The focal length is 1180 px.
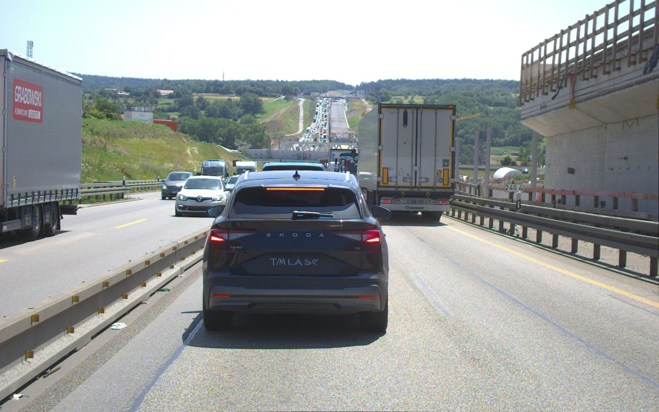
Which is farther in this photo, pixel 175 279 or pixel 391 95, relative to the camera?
pixel 391 95

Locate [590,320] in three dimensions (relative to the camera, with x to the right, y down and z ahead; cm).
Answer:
(290, 130, 1295)

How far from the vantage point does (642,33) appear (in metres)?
30.7

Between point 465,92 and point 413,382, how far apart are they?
30.7 m

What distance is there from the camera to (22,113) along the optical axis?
962 inches

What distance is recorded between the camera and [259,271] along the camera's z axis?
34.7ft

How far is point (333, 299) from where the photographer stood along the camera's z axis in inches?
412

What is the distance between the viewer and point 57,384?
8706 mm

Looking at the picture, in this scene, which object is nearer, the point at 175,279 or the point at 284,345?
the point at 284,345

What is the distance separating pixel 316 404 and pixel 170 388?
4.09 feet

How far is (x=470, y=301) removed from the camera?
14895mm

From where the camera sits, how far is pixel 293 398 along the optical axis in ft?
27.0

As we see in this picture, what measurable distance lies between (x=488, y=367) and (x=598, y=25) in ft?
92.1

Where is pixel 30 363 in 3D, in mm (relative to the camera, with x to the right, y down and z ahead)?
(-2194, 1190, 8697)

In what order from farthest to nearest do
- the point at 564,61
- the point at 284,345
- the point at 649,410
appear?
the point at 564,61, the point at 284,345, the point at 649,410

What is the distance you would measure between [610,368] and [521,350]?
3.76 ft

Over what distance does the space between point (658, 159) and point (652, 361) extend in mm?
24316

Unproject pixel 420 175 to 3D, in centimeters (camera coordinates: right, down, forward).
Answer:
(310, -87, 3907)

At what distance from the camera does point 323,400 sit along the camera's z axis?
26.9ft

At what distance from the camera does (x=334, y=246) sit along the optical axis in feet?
34.4

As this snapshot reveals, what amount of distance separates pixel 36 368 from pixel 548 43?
123ft

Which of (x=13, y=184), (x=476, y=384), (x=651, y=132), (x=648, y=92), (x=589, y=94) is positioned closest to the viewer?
(x=476, y=384)
